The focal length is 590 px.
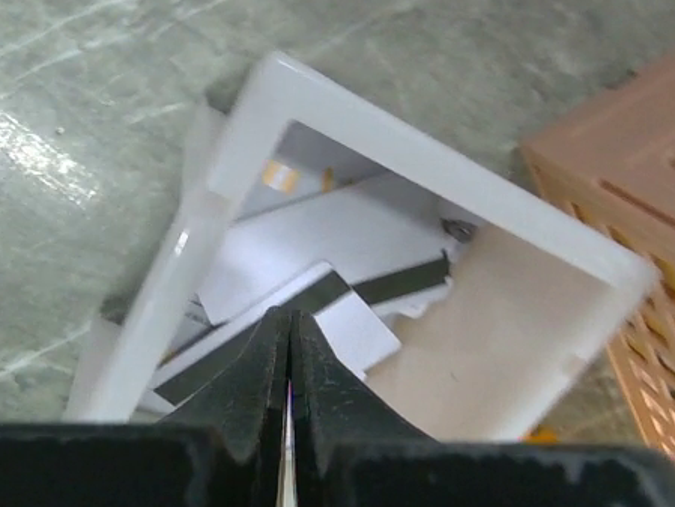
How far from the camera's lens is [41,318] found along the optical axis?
0.703 ft

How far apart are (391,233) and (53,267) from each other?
0.122m

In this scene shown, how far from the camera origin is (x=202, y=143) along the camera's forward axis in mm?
191

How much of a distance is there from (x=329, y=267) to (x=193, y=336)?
0.193 feet

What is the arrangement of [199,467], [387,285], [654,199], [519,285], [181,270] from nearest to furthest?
[199,467] → [181,270] → [654,199] → [519,285] → [387,285]

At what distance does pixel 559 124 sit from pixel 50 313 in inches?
7.93

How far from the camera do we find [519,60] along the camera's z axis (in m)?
0.210

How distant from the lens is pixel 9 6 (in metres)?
0.167

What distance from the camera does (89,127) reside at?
188 millimetres

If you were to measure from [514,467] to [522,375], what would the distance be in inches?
5.73

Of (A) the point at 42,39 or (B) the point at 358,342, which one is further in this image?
(B) the point at 358,342

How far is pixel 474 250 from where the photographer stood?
217 mm

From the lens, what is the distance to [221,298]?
0.204 metres

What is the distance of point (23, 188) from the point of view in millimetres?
192

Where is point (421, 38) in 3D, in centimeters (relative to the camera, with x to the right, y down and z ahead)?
(2.8, -7.2, 19.9)

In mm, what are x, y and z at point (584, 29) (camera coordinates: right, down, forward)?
(86, -79, 210)

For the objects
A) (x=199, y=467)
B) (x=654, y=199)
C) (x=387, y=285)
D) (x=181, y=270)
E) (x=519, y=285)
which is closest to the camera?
(x=199, y=467)

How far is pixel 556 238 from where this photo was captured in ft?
0.495

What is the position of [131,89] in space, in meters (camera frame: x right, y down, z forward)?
(-0.067, -0.053, 0.185)

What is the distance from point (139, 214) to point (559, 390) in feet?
0.484

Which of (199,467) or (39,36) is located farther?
(39,36)

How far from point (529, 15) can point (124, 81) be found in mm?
138

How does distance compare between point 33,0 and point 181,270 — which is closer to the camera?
point 181,270
